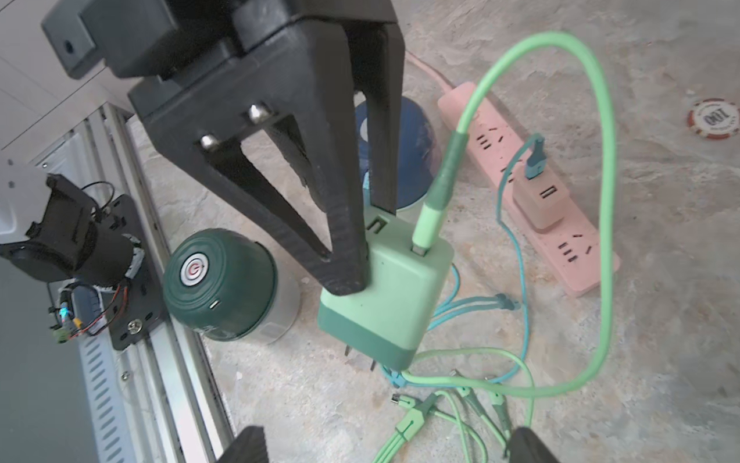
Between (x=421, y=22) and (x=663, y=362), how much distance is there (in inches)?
17.37

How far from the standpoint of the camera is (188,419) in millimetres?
407

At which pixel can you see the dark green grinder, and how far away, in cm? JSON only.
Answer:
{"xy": [220, 282], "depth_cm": 32.0}

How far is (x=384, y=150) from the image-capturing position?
160 millimetres

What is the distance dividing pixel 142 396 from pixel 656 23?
2.166 feet

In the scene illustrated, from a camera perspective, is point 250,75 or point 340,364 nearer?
point 250,75

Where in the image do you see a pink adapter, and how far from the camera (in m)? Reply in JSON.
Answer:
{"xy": [542, 201], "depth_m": 0.294}

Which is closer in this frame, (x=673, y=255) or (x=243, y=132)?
(x=243, y=132)

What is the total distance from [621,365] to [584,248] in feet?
0.292

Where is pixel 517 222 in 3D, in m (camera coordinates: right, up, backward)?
(0.138, 0.008, -0.361)

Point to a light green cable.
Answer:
(606,189)

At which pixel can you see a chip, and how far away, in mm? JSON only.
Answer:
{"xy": [715, 119], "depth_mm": 343}

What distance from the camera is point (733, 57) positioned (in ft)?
1.180

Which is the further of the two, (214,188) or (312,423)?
(312,423)

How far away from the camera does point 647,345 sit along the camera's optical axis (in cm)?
30.4

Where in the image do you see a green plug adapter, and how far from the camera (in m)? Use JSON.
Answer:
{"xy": [385, 292], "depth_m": 0.147}

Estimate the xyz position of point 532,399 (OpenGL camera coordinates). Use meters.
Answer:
(0.131, -0.125, -0.313)

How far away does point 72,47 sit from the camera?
0.381 feet

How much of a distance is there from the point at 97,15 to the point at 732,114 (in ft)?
1.525

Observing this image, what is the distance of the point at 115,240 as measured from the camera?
48.0 centimetres

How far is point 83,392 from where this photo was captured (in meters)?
0.462

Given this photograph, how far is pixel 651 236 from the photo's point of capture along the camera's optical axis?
33.0 cm
